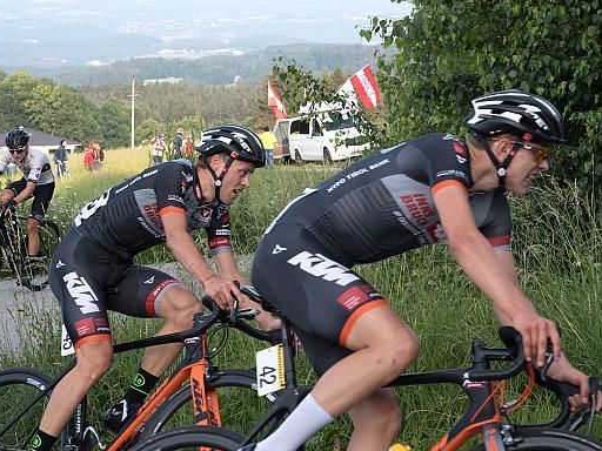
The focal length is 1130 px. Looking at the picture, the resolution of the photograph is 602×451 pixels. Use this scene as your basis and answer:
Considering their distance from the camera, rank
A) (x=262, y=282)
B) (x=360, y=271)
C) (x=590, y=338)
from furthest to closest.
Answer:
(x=360, y=271) → (x=590, y=338) → (x=262, y=282)

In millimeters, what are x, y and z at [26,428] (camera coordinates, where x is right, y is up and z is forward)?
(-1516, -1120, 6233)

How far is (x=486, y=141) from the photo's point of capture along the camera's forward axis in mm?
3832

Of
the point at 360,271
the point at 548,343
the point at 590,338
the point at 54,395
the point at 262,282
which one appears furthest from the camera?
the point at 360,271

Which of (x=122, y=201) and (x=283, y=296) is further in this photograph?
(x=122, y=201)

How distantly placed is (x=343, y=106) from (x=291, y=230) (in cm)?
773

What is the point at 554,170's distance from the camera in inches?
368

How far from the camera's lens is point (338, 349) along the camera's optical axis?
12.9 ft

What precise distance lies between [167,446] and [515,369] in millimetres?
1222

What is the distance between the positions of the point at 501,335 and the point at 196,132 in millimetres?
15068

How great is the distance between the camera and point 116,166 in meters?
31.6

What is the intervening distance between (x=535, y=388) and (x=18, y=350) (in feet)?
11.2

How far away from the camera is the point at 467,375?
360cm

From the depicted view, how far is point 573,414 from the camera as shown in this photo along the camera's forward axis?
3.78 meters

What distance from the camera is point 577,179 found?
9.46 m

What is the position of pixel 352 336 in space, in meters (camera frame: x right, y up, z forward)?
(0.17, -0.36, 3.66)

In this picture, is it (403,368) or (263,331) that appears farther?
(263,331)

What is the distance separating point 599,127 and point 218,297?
4.97 metres

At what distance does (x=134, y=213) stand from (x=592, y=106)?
506 cm

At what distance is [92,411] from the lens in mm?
6753

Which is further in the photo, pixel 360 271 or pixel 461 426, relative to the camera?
pixel 360 271

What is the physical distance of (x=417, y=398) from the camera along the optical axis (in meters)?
5.98

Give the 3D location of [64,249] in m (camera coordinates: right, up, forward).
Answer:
(-1.15, -0.12, 5.47)
